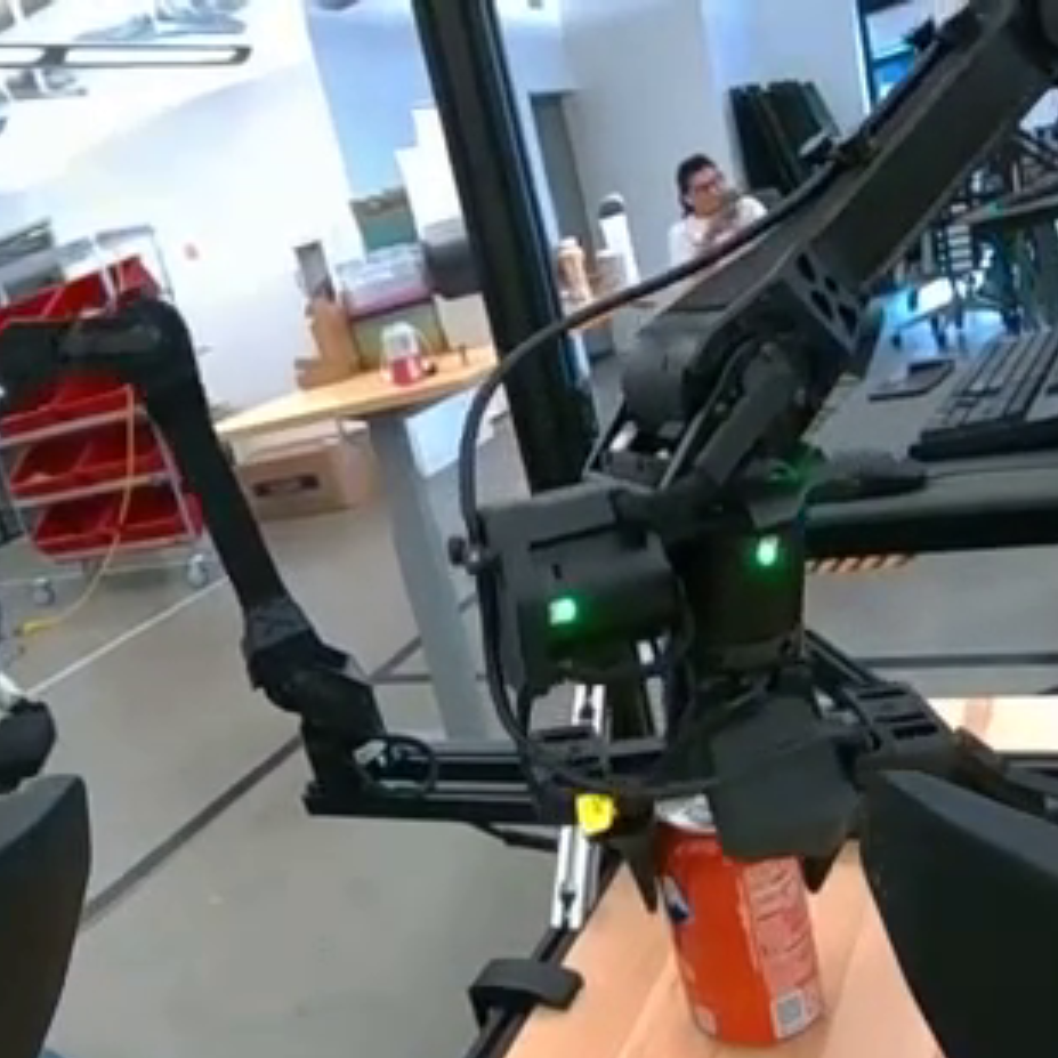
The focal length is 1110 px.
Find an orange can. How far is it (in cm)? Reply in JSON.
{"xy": [741, 909], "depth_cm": 49.9}
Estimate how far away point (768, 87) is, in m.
4.47
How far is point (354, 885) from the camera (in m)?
2.42
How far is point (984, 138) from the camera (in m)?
0.41
